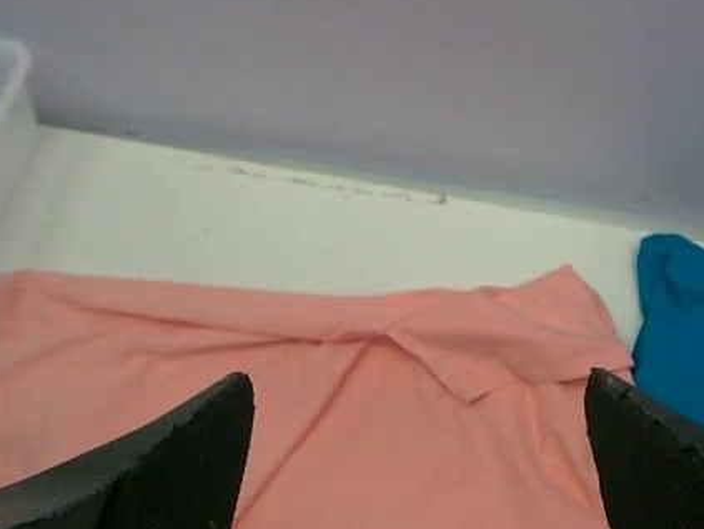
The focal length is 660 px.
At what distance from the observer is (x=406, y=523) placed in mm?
544

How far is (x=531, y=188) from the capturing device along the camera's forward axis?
27.66 inches

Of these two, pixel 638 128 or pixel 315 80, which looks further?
pixel 315 80

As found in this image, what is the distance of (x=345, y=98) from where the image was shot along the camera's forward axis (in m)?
0.666

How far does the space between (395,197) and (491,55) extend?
20.1 cm

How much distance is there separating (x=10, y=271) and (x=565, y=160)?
23.12 inches

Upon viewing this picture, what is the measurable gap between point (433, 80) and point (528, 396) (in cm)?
30.6

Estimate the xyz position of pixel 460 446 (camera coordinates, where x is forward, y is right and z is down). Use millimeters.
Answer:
(571, 96, 162)

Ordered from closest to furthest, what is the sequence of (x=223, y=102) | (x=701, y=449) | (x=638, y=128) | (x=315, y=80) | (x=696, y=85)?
(x=701, y=449) < (x=696, y=85) < (x=638, y=128) < (x=315, y=80) < (x=223, y=102)

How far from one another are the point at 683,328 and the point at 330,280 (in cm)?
34.5

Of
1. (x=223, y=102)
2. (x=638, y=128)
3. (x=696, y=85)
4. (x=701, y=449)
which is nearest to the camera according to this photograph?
(x=701, y=449)

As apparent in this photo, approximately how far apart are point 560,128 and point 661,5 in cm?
15.7

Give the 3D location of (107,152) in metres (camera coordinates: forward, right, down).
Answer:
(0.798, -0.281, -0.130)

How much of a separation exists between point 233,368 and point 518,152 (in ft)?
1.164

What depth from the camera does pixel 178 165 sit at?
30.56 inches

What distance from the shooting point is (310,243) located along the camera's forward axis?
0.701 m

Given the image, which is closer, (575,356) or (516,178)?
(575,356)

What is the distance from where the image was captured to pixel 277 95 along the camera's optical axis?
690mm

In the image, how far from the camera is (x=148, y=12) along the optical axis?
2.108ft

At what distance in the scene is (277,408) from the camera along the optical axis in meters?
0.608

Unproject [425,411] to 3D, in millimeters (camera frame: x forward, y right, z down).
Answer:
(592, 67, 135)

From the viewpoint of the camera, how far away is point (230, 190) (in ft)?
2.458

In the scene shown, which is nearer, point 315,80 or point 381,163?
point 315,80
